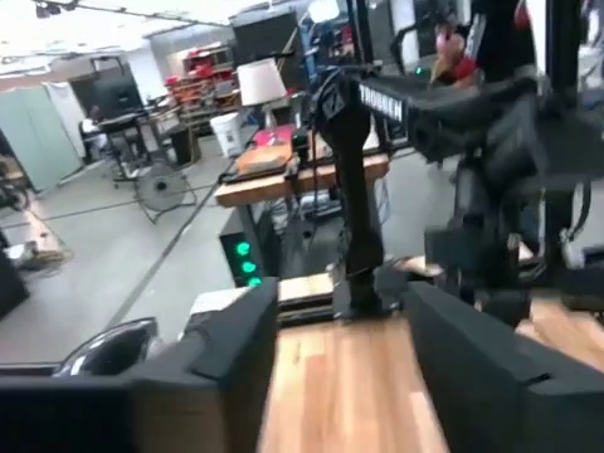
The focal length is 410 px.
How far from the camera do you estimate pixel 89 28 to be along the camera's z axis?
517.1cm

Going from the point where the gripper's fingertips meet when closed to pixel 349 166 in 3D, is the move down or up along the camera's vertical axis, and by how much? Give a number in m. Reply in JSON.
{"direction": "up", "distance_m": 0.115}

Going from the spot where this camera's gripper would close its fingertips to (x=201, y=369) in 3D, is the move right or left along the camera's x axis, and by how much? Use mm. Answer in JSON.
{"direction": "left", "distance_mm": 29}

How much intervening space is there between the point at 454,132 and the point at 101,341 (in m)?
0.36

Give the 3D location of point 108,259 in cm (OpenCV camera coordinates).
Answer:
(-179.9, 31.2, 383.8)

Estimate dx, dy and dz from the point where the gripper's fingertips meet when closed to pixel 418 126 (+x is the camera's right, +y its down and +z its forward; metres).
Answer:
(0.102, -0.119, 0.292)

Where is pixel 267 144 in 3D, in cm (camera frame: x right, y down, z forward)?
(-20.6, -49.3, 245.3)

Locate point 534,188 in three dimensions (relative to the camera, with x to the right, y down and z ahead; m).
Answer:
(0.184, -0.030, 0.315)

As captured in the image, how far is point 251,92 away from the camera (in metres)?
2.37

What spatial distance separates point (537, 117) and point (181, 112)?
5854 millimetres

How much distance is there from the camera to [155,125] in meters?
5.66

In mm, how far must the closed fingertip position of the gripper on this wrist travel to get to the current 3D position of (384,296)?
726

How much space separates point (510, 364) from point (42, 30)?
6.33m

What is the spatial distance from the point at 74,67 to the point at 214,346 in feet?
20.95

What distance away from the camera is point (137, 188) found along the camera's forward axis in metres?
4.76

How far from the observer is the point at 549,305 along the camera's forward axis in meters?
0.72

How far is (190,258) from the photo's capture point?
137.38 inches

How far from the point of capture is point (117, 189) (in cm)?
581.0

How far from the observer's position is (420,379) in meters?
0.64

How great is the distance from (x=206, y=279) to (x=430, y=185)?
7.176 ft

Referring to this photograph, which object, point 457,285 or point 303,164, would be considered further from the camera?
point 303,164

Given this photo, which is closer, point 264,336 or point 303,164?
point 264,336

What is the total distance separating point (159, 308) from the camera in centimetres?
281.9

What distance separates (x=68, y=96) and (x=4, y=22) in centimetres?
98.6

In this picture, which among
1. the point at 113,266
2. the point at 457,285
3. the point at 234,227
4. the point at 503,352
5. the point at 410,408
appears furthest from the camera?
the point at 113,266

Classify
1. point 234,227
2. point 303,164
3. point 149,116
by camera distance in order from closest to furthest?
point 303,164
point 234,227
point 149,116

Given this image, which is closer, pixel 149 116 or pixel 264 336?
pixel 264 336
